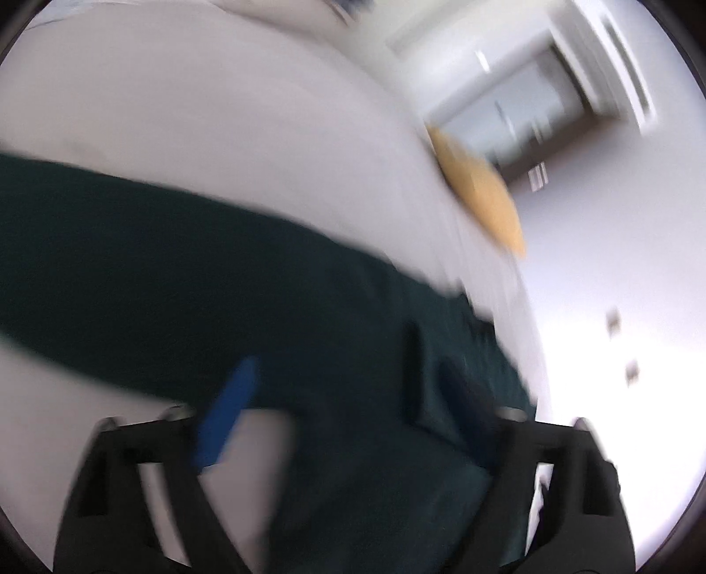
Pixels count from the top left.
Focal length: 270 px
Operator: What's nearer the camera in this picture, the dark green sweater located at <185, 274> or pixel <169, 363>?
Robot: pixel <169, 363>
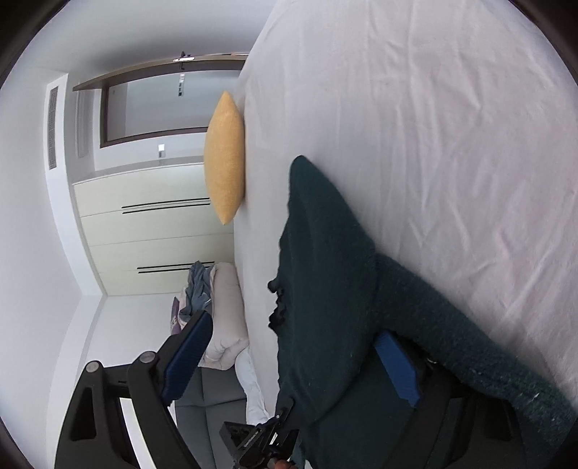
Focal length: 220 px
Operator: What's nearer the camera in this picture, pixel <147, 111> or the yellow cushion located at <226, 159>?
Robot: the yellow cushion located at <226, 159>
